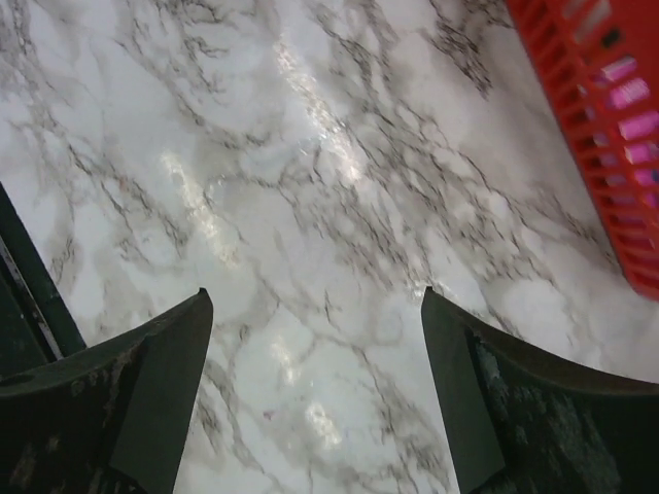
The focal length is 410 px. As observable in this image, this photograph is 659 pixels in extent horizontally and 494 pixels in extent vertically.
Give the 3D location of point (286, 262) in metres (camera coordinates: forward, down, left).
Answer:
(0.320, 0.011, 0.036)

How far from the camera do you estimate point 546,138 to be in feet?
1.006

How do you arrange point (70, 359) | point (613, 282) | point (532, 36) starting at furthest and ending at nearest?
point (613, 282) > point (532, 36) > point (70, 359)

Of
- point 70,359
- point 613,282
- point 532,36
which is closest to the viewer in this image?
point 70,359

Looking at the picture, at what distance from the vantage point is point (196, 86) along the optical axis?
0.321m

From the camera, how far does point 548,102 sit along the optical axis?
305 mm

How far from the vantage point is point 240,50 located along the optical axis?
0.318 meters

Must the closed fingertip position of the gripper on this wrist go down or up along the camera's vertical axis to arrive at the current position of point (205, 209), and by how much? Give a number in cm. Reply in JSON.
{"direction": "up", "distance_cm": 5.1}

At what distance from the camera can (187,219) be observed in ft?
1.064

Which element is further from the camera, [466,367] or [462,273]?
[462,273]

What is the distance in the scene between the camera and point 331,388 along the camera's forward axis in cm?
32.1

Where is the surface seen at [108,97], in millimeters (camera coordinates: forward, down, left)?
(326, -124, 182)

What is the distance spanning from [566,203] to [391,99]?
6.15 inches

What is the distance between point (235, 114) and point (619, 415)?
32.0 cm

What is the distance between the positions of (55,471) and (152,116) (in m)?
0.312

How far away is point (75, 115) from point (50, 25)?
3.01 inches

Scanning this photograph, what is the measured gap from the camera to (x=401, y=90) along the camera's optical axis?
31.2 centimetres

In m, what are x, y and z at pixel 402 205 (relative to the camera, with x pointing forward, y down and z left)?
(0.314, -0.034, -0.054)

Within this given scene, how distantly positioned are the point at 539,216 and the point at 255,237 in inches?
8.67

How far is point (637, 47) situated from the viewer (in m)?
0.193

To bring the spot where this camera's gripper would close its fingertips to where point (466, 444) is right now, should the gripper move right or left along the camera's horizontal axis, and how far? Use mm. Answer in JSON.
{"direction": "right", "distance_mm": 39}

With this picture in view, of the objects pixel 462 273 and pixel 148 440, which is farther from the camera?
pixel 462 273

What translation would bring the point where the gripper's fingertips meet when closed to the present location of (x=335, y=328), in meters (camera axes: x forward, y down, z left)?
(0.170, 0.043, -0.008)

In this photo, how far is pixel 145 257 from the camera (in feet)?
1.073

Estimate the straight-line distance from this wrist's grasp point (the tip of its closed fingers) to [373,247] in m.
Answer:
0.173

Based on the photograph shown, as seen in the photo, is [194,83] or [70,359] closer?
[70,359]

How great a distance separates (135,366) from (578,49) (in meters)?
0.278
